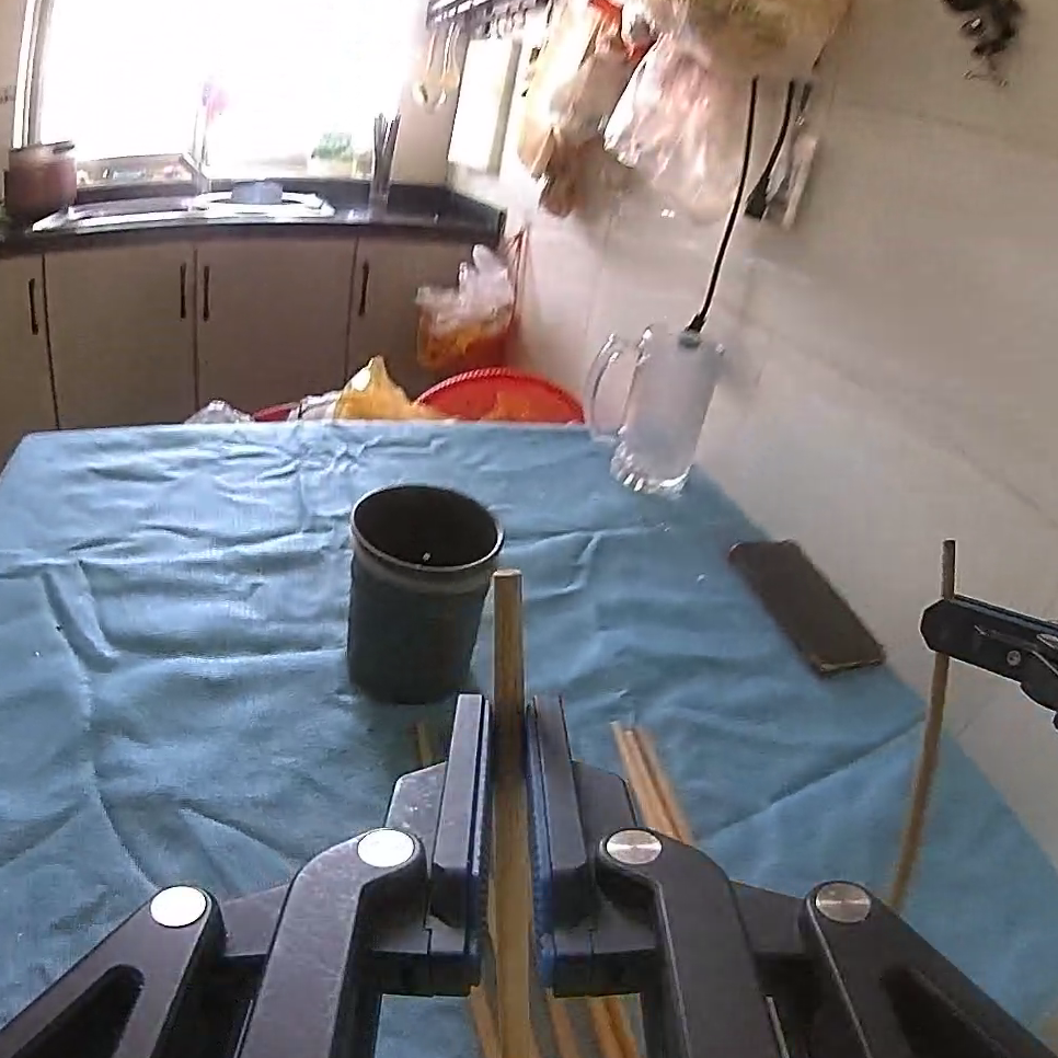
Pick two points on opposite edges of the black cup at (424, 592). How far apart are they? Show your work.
Physical size ≈ 12.3 cm
Endpoints: (421, 703), (428, 486)
Apparent size = √((428 − 421)² + (703 − 486)²) = 217 px
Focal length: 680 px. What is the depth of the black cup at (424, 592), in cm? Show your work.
Distance = focal length × physical size / apparent size = 680 × 12.3 / 217 = 38.5 cm
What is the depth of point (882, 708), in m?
0.44
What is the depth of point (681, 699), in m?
0.42
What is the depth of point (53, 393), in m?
1.31
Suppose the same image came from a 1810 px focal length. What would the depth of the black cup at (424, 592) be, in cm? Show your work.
Distance = focal length × physical size / apparent size = 1810 × 12.3 / 217 = 102.6 cm
